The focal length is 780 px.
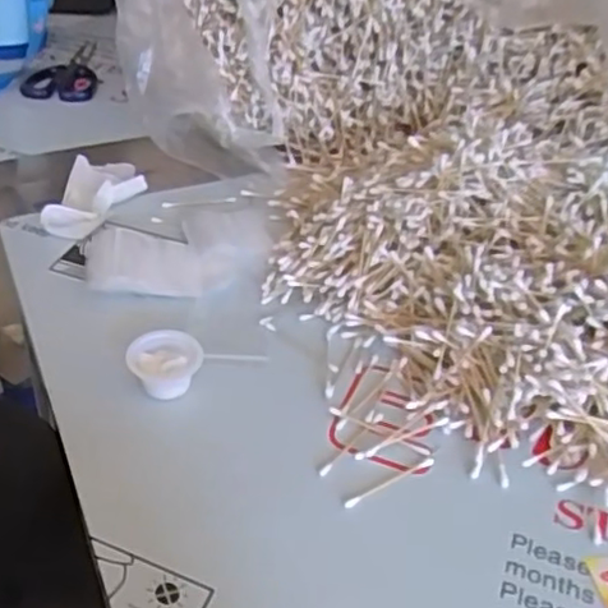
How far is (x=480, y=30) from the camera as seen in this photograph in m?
0.828

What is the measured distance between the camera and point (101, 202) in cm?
73.0

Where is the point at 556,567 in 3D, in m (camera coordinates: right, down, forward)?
(0.145, 0.156, 0.480)

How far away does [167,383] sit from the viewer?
0.538 metres

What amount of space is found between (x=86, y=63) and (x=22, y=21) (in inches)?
3.85

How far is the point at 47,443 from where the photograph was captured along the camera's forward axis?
508 mm

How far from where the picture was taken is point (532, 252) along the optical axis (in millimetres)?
640

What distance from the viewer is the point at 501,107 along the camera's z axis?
0.829m

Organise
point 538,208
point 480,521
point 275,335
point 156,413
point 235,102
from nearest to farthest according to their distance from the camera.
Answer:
point 480,521 → point 156,413 → point 275,335 → point 538,208 → point 235,102

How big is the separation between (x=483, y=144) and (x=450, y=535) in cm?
34.5

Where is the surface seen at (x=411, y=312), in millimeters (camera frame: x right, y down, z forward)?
(79, 8, 625)

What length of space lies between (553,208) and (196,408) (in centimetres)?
34.2

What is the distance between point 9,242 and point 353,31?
38.8cm

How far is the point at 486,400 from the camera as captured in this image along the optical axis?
56.1cm

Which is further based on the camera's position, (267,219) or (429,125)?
(429,125)

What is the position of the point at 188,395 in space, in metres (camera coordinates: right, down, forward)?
(-0.085, 0.067, 0.560)

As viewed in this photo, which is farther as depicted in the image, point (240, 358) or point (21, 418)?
point (240, 358)

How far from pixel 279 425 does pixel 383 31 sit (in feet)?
1.447

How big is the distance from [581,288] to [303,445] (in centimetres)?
22.4

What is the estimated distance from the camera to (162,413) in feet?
1.810

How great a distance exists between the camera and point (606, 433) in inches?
21.68

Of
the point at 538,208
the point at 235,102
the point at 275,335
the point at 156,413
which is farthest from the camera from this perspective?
the point at 235,102
